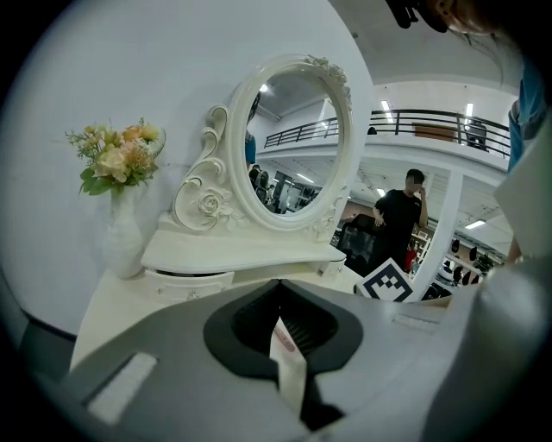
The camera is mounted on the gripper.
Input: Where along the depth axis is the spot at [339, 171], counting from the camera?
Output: 556mm.
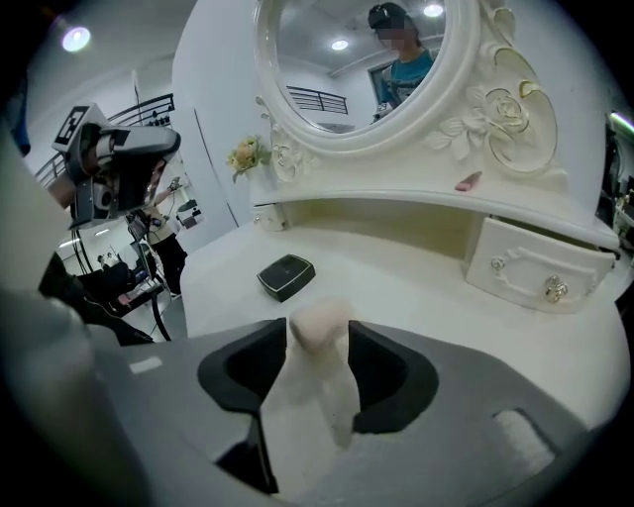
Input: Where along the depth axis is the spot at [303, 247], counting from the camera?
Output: 294mm.
